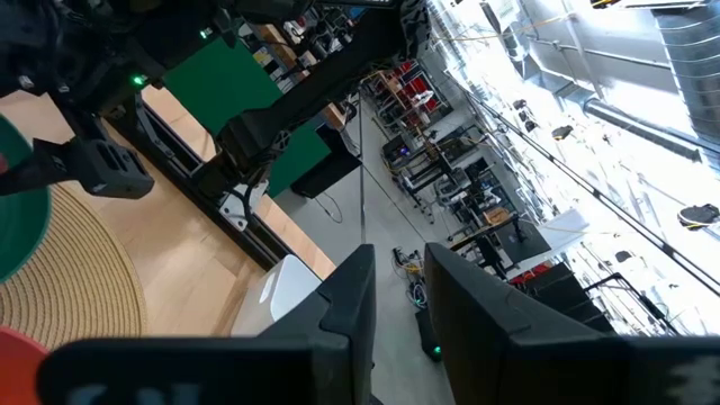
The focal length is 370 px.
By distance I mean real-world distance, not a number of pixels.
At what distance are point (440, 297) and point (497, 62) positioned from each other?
5265 millimetres

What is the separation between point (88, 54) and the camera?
0.22 m

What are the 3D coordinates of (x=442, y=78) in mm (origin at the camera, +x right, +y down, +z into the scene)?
(1126, -1653, 4889)

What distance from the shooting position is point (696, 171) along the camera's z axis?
302.3 cm

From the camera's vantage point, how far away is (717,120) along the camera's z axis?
2.36 metres

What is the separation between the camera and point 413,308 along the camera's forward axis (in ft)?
11.59

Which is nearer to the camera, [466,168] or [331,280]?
[331,280]

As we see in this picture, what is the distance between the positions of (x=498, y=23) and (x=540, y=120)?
53.29 inches

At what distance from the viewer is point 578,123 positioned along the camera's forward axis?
172.84 inches

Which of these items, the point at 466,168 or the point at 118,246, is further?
the point at 466,168

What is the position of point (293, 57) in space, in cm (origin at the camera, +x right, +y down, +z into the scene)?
(-29.0, -63.2, 160.4)

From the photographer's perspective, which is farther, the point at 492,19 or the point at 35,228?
the point at 492,19

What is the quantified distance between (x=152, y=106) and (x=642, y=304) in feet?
14.30

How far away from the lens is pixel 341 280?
0.256 ft

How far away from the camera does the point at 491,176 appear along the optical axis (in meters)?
4.84

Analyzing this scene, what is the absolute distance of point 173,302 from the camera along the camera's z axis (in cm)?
42.4

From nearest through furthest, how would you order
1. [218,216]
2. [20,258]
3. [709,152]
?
1. [20,258]
2. [218,216]
3. [709,152]

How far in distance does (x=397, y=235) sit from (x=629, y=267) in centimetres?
245.8

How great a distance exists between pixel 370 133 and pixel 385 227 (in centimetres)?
161.3

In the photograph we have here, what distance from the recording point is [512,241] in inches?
141.07

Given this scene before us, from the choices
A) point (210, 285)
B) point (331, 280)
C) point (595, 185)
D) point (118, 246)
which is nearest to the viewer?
point (331, 280)

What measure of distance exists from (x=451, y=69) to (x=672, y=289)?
3465 millimetres

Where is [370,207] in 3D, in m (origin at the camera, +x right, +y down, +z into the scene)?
(0.138, 0.074, 4.282)
